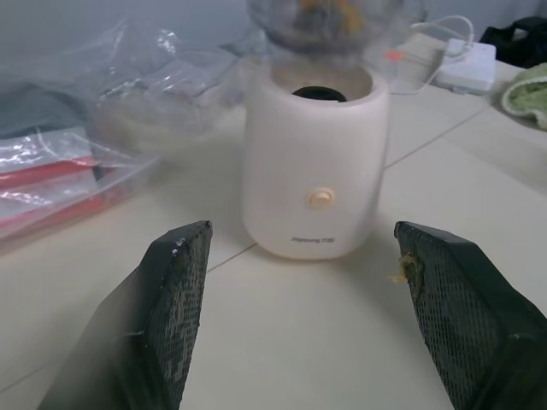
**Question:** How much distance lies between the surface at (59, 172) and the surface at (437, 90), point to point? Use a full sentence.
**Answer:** The distance of the surface at (59, 172) from the surface at (437, 90) is about 57.4 cm.

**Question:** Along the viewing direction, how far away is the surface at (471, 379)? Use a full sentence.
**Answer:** In camera coordinates, the surface at (471, 379) has a depth of 6.4 cm.

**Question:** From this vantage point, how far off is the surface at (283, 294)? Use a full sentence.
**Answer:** Measured from the camera, the surface at (283, 294) is 28.5 cm away.

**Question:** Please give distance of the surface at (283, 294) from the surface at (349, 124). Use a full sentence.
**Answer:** Measured point to point, the surface at (283, 294) and the surface at (349, 124) are 14.9 cm apart.

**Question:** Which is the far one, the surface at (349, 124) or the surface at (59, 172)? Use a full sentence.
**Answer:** Of the surface at (349, 124) and the surface at (59, 172), the more remote from the camera is the surface at (59, 172).

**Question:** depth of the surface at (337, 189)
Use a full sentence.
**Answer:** The range from the camera to the surface at (337, 189) is 26.5 cm.

